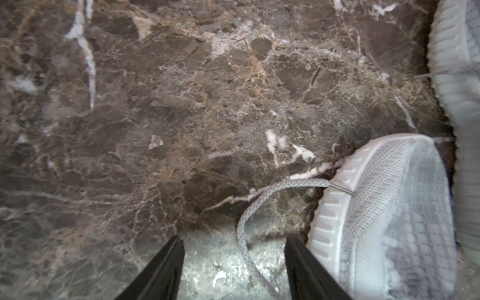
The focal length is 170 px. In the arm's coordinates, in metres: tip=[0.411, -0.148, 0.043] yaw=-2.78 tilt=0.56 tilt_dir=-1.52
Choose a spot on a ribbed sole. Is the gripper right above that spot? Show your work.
Ribbed sole: pixel (324, 243)
Where the gripper would land: (227, 226)
Offset right in the picture ≈ 0.066 m
Offset up in the picture ≈ -0.009 m
Picture right, in the arm's axes = (cos(yaw), sin(yaw)) = (cos(-2.78), sin(-2.78)) = (-0.935, -0.354)
Picture up, in the arm's axes = (-sin(yaw), cos(yaw)) = (0.354, -0.935)
Move = offset right × picture right + offset up × picture up = 0.066 × (-0.935, -0.354) + (-0.009) × (0.354, -0.935) = (-0.065, -0.015) m
Target = tip + move = (0.411, -0.148) + (-0.065, -0.015) = (0.346, -0.163) m
Length of the move = √((-0.065)² + (-0.015)²) = 0.067 m
Lined up (within 0.02 m)? 0.067 ≥ 0.02, so no
